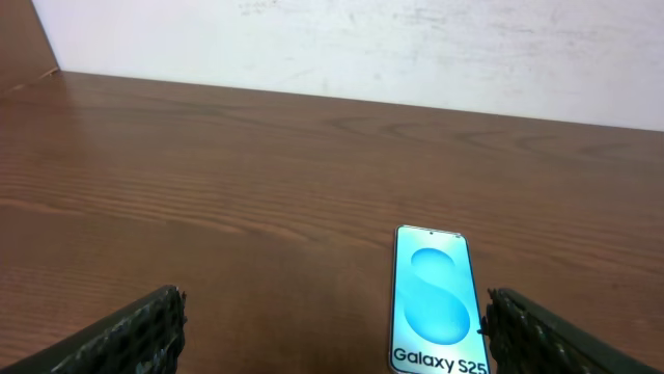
Question: Depth-wise, the point at (95, 139) or the point at (483, 354): which comes first?
Answer: The point at (483, 354).

Question: Q: distance between the point at (57, 144) and the point at (95, 139)? [centimeters]
Answer: 4.1 centimetres.

Question: please estimate depth for the point at (565, 68)
[centimeters]
Answer: 54.4 centimetres.

Question: Say whether the point at (57, 144) sits closer to the lens than the point at (273, 318) does. Answer yes or no.
Answer: No.

Question: how far the point at (483, 354) from the point at (30, 250)
[centimeters]
Answer: 37.7 centimetres.

